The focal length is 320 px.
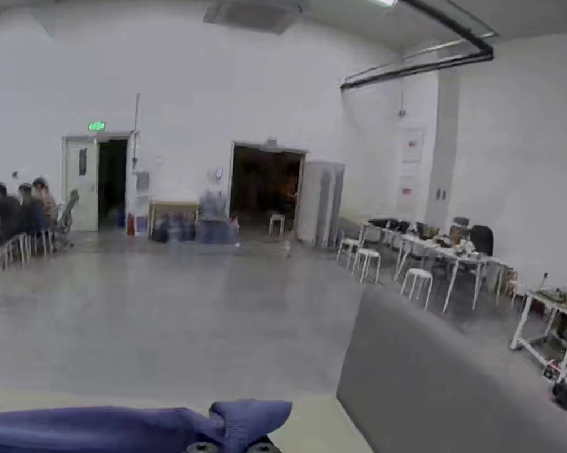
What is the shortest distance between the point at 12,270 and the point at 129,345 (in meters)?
2.733

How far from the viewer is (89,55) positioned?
5.205 meters

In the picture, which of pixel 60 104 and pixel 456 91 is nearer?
pixel 60 104

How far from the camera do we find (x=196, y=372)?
1.978 metres

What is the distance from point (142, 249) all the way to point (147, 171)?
1828 mm

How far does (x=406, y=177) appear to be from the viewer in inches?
298.04

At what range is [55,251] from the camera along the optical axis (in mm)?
4384

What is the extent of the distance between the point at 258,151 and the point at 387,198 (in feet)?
11.093

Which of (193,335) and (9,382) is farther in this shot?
(193,335)

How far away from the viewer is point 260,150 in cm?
706.5

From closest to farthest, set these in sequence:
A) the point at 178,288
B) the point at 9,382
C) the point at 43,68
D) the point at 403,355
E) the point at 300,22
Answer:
the point at 403,355, the point at 9,382, the point at 178,288, the point at 43,68, the point at 300,22

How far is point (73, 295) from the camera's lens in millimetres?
2861

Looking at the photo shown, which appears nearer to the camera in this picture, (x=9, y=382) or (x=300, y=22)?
(x=9, y=382)

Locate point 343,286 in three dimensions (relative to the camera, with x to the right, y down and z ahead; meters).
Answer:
(0.858, 0.823, 4.479)

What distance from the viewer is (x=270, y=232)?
7639mm

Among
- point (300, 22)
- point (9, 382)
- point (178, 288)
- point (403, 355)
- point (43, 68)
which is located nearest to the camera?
point (403, 355)

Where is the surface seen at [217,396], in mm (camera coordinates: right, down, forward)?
(-392, 1043, 1752)

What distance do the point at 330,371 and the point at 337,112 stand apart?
6.248 m

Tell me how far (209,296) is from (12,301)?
2211 millimetres

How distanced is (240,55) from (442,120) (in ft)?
15.035

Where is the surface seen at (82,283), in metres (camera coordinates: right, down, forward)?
(-2.362, 0.595, 3.252)

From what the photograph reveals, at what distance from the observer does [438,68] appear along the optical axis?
182.41 inches

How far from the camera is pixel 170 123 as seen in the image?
19.888 ft
